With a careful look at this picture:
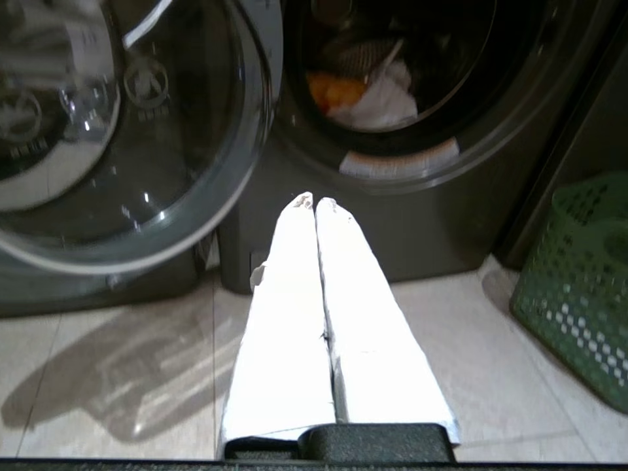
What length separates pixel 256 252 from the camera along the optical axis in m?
0.91

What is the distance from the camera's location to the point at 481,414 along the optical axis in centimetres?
84.4

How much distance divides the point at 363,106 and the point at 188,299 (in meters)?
0.58

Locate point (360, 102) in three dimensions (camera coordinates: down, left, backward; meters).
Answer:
(-0.279, -0.094, -0.917)

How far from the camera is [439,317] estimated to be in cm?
101.3

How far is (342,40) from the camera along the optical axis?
1171 mm

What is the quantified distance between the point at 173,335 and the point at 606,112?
0.97 m

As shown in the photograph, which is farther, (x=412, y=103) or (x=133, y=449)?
(x=412, y=103)

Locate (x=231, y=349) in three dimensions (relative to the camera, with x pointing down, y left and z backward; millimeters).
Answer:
(240, 177, -892)

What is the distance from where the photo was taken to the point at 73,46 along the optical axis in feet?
1.89

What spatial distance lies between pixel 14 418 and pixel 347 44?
3.783 feet

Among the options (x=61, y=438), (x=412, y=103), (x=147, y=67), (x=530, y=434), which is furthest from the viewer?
(x=412, y=103)

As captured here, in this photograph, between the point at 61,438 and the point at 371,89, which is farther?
the point at 371,89

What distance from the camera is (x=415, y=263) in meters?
1.04

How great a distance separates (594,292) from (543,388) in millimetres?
224

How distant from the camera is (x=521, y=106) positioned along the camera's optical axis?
84.7cm

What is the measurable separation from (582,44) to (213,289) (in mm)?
862

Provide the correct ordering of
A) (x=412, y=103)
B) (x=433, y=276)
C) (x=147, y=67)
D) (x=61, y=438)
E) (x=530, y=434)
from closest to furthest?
1. (x=147, y=67)
2. (x=61, y=438)
3. (x=530, y=434)
4. (x=412, y=103)
5. (x=433, y=276)

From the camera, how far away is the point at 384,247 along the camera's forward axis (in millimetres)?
978

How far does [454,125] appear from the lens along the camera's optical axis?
2.886 ft

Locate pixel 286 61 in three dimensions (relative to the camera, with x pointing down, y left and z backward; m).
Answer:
(-0.283, 0.047, -0.700)

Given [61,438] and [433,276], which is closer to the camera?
[61,438]

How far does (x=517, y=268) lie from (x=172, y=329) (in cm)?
86.3
